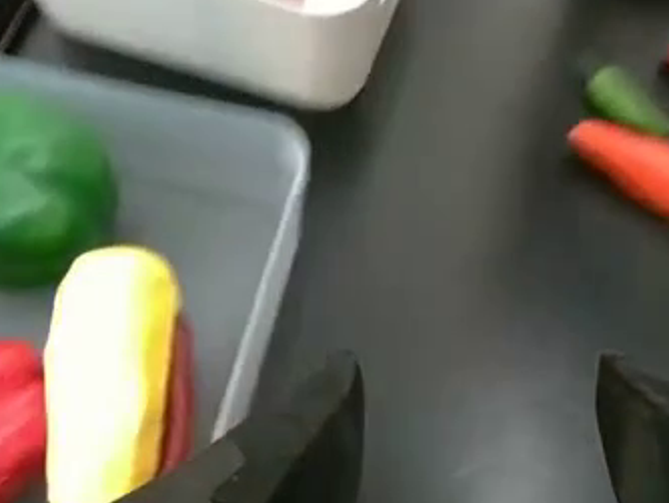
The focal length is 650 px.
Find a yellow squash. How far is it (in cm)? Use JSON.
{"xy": [119, 301], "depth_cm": 22.3}
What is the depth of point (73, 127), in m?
0.261
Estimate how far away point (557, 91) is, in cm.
37.0
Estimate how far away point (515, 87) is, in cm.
36.8
